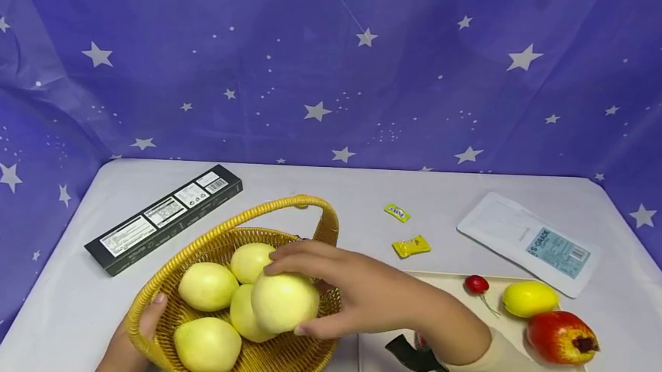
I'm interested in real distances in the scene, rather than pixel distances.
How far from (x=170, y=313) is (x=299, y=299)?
23.6cm

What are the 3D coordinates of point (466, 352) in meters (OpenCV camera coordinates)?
(0.120, 0.165, 0.322)

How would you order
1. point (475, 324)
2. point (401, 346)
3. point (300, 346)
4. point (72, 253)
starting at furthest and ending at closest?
point (72, 253) → point (300, 346) → point (401, 346) → point (475, 324)

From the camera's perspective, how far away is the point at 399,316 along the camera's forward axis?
323mm

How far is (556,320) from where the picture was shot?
1.614ft

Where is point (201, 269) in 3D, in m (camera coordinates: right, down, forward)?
(-0.181, 0.129, 0.475)

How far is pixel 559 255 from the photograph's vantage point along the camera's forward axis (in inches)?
24.90

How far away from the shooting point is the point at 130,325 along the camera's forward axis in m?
0.28

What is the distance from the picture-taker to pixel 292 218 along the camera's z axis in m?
0.64

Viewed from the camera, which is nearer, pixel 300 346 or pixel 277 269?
pixel 277 269

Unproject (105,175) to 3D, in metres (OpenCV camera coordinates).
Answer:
(-0.445, -0.025, 0.666)

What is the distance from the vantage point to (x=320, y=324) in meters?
0.33

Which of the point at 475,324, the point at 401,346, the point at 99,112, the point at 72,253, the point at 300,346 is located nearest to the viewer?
the point at 475,324

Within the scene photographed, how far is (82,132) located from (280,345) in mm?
534

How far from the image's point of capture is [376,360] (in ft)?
1.58

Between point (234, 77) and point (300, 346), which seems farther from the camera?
point (234, 77)

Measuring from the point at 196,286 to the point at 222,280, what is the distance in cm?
3.6

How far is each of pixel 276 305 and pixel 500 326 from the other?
369 mm

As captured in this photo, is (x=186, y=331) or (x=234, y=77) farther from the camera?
(x=234, y=77)

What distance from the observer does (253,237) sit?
20.21 inches

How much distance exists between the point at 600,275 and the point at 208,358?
0.62 m

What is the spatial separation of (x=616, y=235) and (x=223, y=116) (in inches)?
28.51

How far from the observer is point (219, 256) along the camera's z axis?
51.5 centimetres
